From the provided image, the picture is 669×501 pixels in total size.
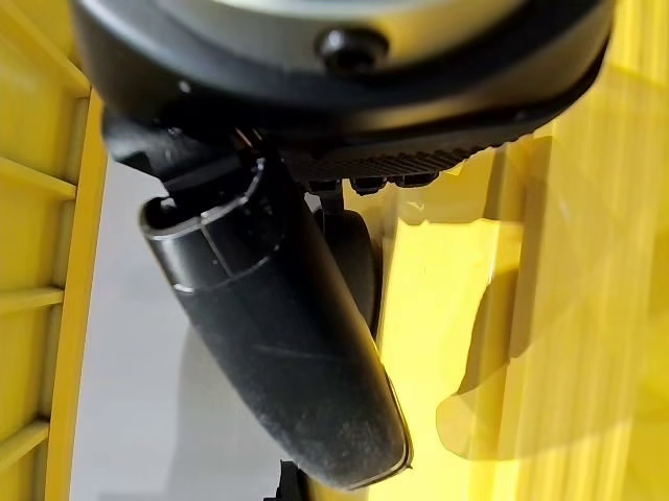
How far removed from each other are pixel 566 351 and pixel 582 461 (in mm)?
36

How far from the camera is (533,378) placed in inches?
3.87

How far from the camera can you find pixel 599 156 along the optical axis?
10.3 cm

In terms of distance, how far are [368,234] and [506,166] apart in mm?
116

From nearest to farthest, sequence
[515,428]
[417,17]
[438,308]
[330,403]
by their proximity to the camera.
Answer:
[417,17] → [330,403] → [515,428] → [438,308]

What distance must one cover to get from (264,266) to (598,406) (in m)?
0.118

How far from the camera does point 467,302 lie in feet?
0.387

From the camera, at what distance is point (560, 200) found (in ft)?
0.329

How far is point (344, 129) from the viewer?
0.053m

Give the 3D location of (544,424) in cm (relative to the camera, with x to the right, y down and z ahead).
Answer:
(6.6, 5.1, 9.8)

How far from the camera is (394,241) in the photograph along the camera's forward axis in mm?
194

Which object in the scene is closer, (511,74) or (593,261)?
(511,74)

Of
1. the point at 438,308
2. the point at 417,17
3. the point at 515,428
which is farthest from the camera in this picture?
the point at 438,308

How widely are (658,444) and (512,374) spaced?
0.070 m

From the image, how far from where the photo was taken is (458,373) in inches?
4.70

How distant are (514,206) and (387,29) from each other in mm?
82

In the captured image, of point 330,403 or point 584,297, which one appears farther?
point 584,297

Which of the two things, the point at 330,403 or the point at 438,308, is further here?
the point at 438,308

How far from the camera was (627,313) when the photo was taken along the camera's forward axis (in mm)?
104

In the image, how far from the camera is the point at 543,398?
99 mm

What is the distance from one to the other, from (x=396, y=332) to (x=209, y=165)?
0.481 ft

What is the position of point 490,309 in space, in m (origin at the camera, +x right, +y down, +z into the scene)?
(0.053, 0.017, 0.107)

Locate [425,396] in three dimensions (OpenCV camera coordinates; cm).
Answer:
(4.1, 6.0, 14.1)
